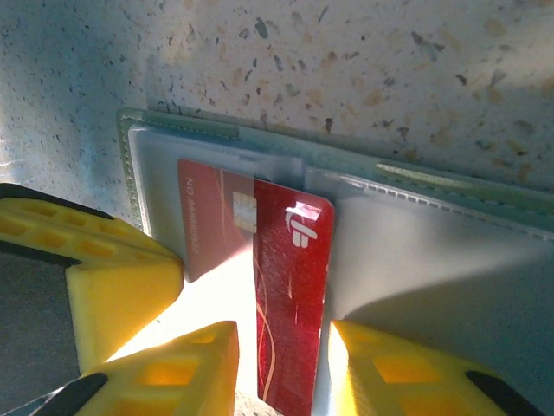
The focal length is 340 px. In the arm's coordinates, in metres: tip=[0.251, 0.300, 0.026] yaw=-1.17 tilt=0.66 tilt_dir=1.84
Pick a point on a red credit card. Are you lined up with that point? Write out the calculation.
Red credit card: at (229, 207)
Spot straight below the gripper: (298, 323)
Error right in the image ≈ -0.024 m
Error up in the image ≈ 0.031 m
Image right, in the arm's axes = (cos(yaw), sin(yaw)) = (cos(-1.17), sin(-1.17)) = (0.390, -0.921)
Image up, in the arm's axes = (-sin(yaw), cos(yaw)) = (0.921, 0.390)
Move = error right · image right + error up · image up = -0.024 · (0.390, -0.921) + 0.031 · (0.921, 0.390) = (0.019, 0.034) m
Target = tip + move = (0.251, 0.300) + (0.019, 0.034) = (0.270, 0.334) m
Length of the move = √(0.019² + 0.034²) = 0.039 m
Lined up (within 0.02 m)? 0.039 ≥ 0.02, so no
